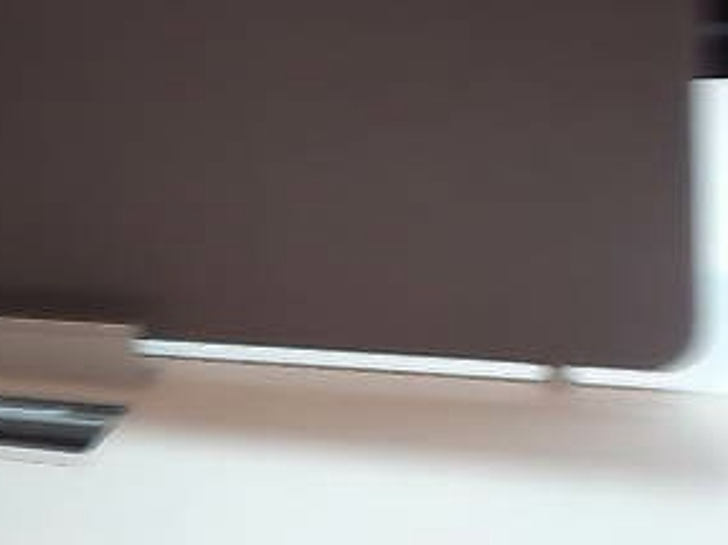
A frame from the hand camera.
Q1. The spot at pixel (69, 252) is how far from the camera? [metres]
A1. 0.894 m

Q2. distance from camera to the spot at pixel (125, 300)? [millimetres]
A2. 903 mm

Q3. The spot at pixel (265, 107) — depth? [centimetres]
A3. 77.7 cm

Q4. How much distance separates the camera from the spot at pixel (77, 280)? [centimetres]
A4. 90.8 cm

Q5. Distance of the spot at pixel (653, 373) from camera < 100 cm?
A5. yes

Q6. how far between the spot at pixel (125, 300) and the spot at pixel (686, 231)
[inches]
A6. 16.9 in

